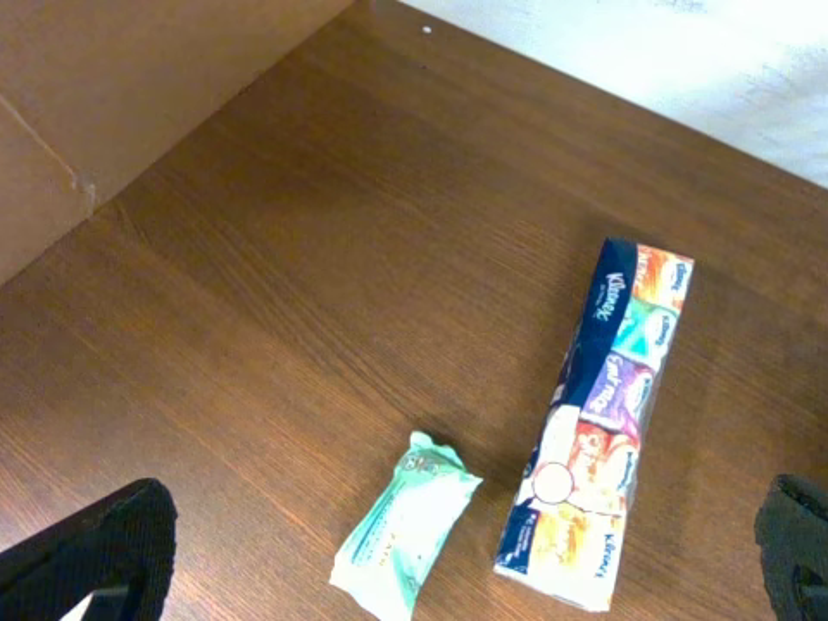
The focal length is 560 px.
If the robot pushed the small teal packet seen at 388,552 sideways toward the colourful tissue multipack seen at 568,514, would it push to the left or right, as seen by the camera?
A: right
B: left
A: right
Sweeping the colourful tissue multipack away from the small teal packet seen at 388,552 means moving it which way in the image, left or right?
A: left
B: right
B: right
